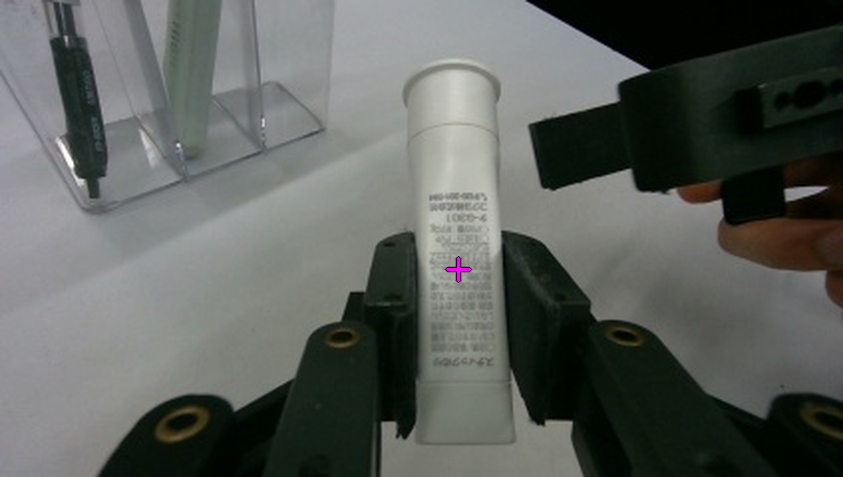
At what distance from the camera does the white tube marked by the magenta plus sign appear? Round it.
I'd estimate 8 centimetres.

